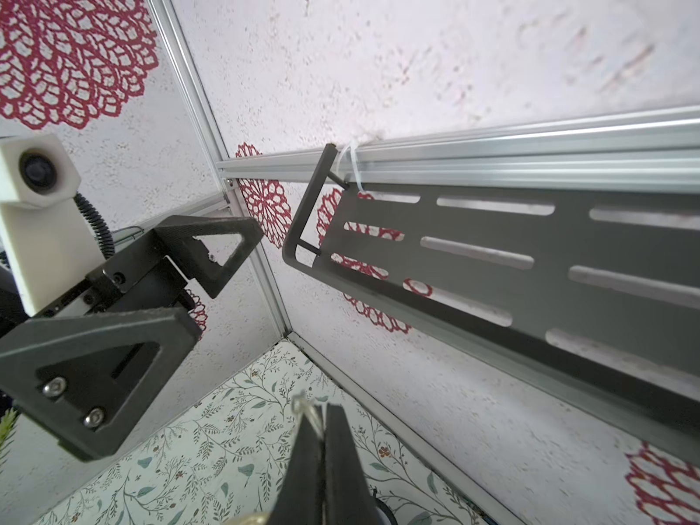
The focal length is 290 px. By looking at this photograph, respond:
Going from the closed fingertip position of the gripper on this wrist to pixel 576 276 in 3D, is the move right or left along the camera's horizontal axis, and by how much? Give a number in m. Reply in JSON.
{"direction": "right", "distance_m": 0.126}

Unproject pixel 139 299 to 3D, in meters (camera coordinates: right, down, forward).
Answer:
(-0.137, 0.022, 0.178)

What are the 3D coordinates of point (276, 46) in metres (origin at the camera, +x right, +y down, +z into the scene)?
(-0.090, -0.241, 0.339)

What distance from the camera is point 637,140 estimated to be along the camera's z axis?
15.2cm

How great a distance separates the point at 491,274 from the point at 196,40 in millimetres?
593

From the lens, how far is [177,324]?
0.383 feet

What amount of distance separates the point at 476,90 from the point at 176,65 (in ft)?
1.903

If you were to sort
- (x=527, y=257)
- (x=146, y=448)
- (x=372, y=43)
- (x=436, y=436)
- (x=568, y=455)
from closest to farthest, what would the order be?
1. (x=527, y=257)
2. (x=372, y=43)
3. (x=568, y=455)
4. (x=436, y=436)
5. (x=146, y=448)

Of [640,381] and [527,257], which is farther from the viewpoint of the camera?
[527,257]

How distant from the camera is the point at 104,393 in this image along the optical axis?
125 mm

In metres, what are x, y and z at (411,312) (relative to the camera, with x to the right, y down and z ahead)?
(0.040, 0.031, 0.200)

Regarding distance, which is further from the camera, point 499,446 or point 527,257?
point 499,446

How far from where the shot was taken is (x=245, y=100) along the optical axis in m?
0.453

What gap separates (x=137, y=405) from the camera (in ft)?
0.437

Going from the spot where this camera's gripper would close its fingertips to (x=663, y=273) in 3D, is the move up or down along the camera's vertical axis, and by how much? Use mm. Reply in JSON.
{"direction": "up", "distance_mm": 45}

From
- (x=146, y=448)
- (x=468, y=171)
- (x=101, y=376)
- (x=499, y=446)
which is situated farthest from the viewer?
(x=146, y=448)

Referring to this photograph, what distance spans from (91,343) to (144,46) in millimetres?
629

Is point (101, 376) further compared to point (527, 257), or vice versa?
point (527, 257)

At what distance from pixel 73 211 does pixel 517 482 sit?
0.511 metres

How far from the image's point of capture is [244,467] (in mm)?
497

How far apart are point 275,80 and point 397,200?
0.241 meters

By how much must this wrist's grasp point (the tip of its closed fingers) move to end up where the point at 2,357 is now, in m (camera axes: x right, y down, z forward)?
(-0.125, -0.015, 0.005)

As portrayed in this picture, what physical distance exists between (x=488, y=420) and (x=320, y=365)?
1.252ft

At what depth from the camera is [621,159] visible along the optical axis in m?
0.157

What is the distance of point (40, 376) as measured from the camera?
0.108m

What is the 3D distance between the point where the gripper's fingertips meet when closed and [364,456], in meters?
0.449

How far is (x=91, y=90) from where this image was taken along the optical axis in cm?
46.6
